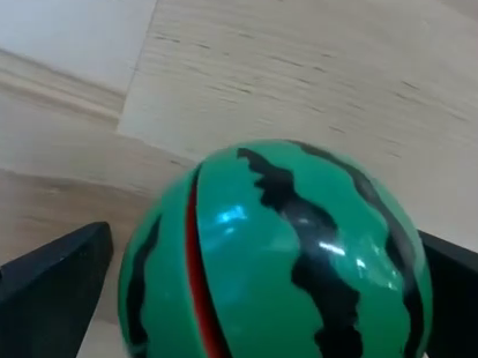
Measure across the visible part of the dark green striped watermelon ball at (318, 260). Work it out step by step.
Actual size ≈ 6.0 cm
Opposite edges: (122, 260), (426, 260)
Apparent size = 426 - 122 = 304 px
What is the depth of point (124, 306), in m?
0.074
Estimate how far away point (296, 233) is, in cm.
6.3
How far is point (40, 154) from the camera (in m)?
0.106
